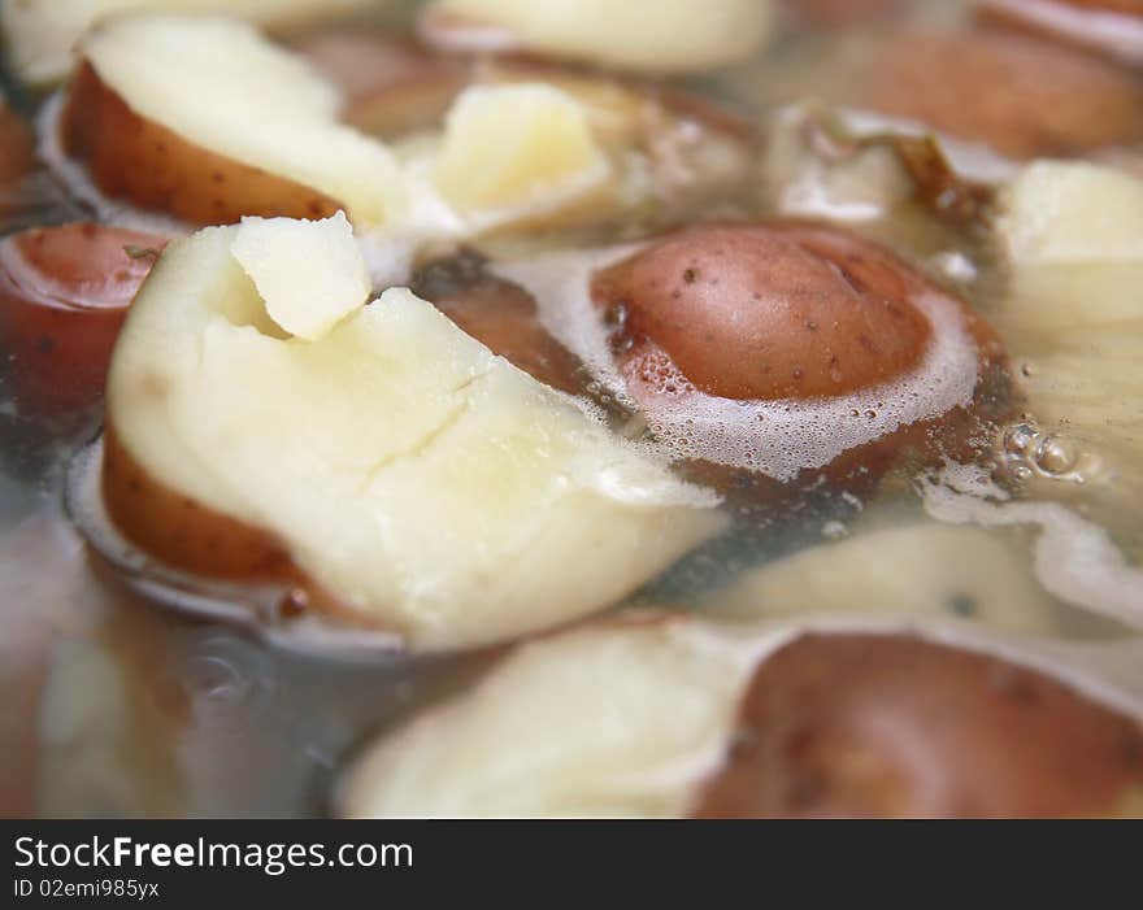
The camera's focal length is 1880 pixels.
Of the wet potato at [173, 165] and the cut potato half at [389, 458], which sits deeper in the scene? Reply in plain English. Seen from the camera, of the wet potato at [173, 165] and the cut potato half at [389, 458] the further one is the wet potato.
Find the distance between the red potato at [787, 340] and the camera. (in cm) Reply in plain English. Along the camera's viewing axis, the red potato at [787, 340] is 19.4 cm out.
